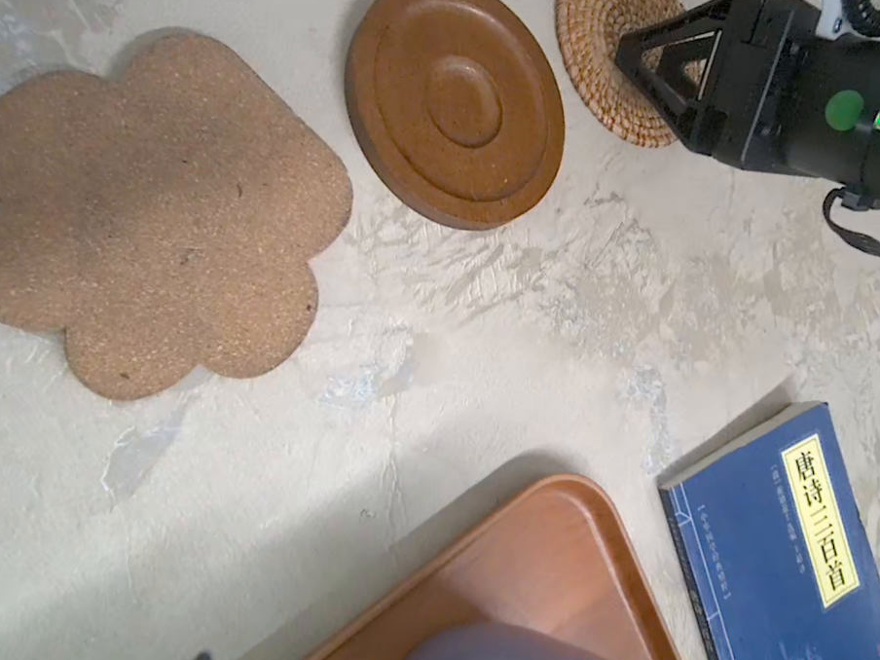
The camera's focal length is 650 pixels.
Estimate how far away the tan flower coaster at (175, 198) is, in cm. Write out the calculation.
Real span ≈ 10.4 cm
Edge pixels: (128, 64), (186, 372)
Span in the image = √((186 - 128)² + (372 - 64)²) = 313 px
Distance = focal length × real span / span in the image = 650 × 10.4 / 313 = 21.6 cm
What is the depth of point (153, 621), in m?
0.22
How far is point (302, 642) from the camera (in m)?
0.24
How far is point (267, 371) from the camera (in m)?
0.25
